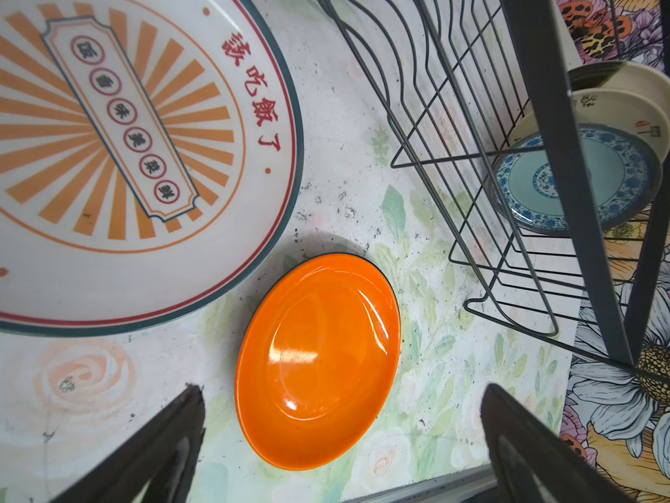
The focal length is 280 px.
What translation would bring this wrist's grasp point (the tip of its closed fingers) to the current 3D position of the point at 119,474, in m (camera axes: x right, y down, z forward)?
(-0.048, -0.003, -0.032)

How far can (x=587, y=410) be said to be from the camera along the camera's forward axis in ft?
2.043

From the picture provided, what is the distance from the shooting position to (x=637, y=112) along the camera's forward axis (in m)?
0.275

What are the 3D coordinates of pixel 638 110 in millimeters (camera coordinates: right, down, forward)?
(311, -134, 274)

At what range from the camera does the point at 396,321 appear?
26.0 cm

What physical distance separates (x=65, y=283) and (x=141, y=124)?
0.076 metres

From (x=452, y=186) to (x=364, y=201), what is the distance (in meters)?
0.135

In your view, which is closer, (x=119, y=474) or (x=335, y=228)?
(x=119, y=474)

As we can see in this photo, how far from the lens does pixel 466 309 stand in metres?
0.355

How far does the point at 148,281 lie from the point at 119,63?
0.097 m

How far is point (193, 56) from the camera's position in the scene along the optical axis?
0.150 metres

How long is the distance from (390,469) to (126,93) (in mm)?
369

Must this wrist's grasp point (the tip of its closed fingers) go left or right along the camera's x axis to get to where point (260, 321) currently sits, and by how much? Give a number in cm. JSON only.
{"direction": "left", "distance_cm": 5.1}

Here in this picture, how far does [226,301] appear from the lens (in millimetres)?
199

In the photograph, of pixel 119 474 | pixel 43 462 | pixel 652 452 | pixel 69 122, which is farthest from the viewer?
pixel 652 452

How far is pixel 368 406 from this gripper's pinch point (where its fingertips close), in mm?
177

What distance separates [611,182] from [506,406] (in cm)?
34.3

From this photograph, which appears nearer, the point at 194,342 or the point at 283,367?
the point at 194,342

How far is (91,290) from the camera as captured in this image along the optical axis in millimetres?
131

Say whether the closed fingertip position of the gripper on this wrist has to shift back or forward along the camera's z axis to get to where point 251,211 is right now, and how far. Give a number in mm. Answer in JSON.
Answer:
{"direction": "forward", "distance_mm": 72}

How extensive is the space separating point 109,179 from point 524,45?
0.186 m

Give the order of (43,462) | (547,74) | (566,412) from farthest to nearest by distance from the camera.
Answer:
(566,412) → (43,462) → (547,74)

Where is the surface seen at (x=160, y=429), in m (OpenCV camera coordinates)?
(-0.045, 0.043, 0.076)

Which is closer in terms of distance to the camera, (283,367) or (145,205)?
(145,205)

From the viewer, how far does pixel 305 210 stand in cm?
22.6

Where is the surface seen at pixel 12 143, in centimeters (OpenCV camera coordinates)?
(-13.1, -4.1, 11.8)

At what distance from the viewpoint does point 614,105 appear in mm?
279
